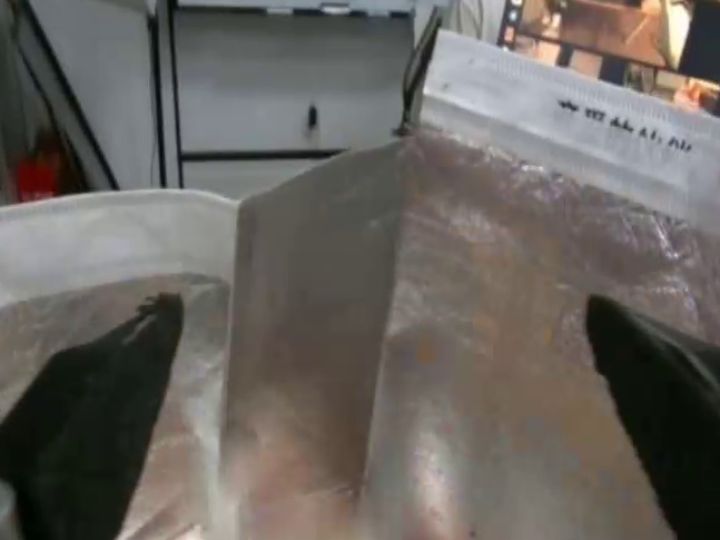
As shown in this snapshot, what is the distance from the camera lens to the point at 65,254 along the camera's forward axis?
210 millimetres

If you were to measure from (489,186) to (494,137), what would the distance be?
0.68 inches

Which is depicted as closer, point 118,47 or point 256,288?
point 256,288

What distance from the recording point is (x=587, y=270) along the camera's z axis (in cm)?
23.9

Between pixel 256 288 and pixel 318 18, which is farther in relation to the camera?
pixel 318 18

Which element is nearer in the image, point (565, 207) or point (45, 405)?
point (45, 405)

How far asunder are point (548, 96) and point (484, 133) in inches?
1.18

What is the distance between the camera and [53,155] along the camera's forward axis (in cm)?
242.6

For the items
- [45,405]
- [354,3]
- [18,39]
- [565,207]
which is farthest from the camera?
[354,3]

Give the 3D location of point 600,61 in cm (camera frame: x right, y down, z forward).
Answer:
(45.6, -29.6, 105.5)

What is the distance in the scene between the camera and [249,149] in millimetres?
2868

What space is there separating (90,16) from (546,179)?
2.667 m

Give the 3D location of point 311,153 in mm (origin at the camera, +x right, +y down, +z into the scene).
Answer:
(-263, -466, 2926)

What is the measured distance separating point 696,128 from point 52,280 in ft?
0.820

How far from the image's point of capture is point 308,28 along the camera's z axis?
274.5cm

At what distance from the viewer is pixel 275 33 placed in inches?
106.39

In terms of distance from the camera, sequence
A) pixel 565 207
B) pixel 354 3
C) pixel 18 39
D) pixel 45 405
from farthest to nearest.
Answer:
pixel 354 3, pixel 18 39, pixel 565 207, pixel 45 405

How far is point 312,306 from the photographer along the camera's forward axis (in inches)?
11.00

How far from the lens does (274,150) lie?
2.875 m

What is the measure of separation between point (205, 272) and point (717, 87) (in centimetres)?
106.7

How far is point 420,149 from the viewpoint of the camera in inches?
10.88

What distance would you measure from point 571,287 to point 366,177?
10.3cm

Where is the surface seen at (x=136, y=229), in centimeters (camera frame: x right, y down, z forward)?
(-9.4, -1.3, 22.6)
